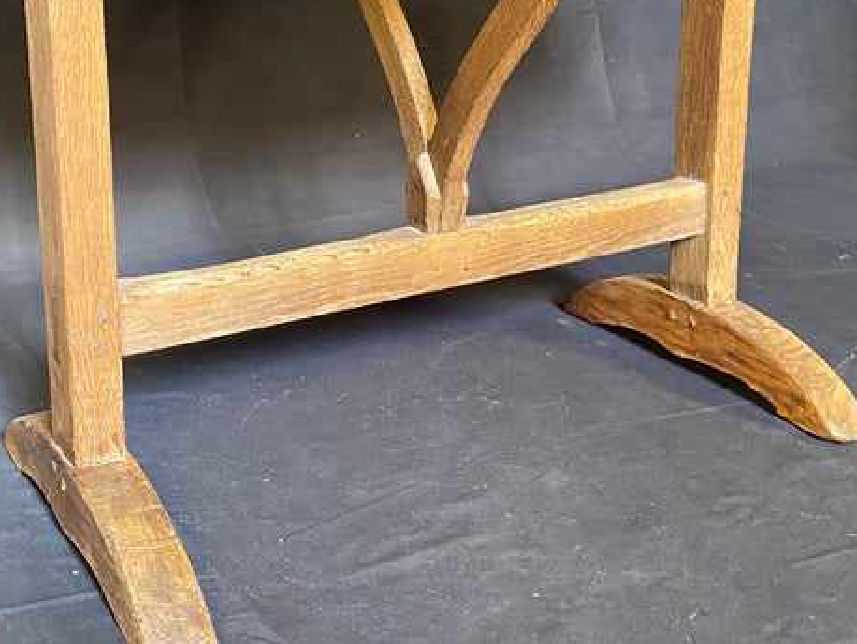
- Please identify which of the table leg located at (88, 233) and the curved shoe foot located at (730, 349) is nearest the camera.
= table leg
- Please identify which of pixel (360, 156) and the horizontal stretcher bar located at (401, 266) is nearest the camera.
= horizontal stretcher bar located at (401, 266)
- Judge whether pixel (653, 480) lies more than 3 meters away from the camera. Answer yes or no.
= No.
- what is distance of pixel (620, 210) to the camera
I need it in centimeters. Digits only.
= 190.7
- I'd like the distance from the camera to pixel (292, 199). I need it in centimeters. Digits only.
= 246.1
